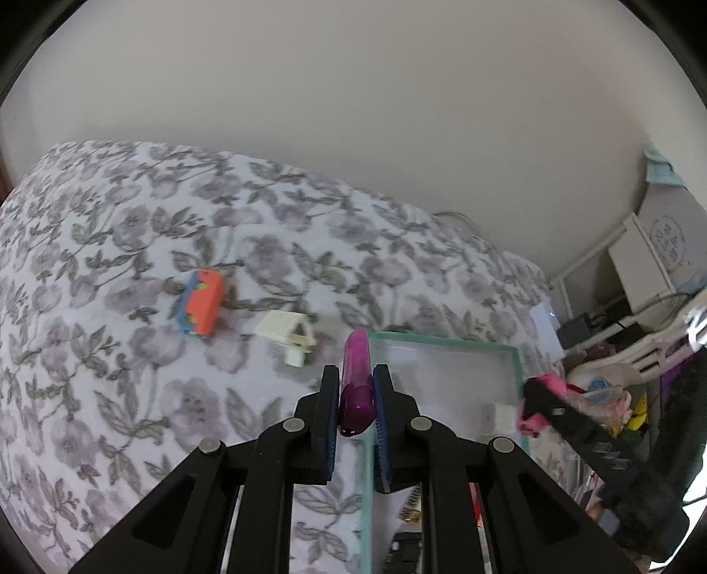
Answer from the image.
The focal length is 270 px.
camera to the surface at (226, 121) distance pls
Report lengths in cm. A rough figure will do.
Somewhere near 35 cm.

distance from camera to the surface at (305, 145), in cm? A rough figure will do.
Roughly 39 cm.

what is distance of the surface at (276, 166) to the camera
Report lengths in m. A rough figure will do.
Approximately 0.39 m.

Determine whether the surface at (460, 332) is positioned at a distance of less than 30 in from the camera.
yes

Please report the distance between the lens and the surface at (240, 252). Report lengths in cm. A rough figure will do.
It's about 30 cm away.

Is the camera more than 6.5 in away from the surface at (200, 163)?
yes

